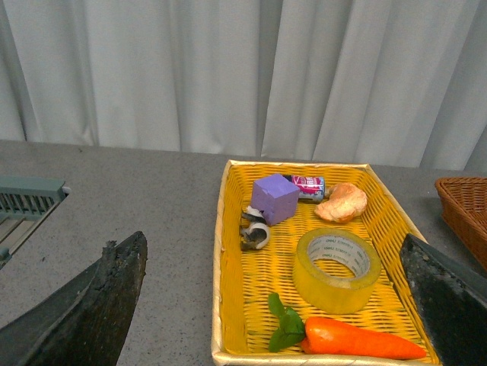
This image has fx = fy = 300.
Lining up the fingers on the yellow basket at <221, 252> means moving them 3.8 centimetres to the left and 19.7 centimetres down.
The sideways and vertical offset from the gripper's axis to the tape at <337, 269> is 13.3 centimetres to the right and 26.9 centimetres down.
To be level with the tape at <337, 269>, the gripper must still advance 25.6 centimetres.
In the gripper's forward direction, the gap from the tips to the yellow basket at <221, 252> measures 21.5 centimetres.
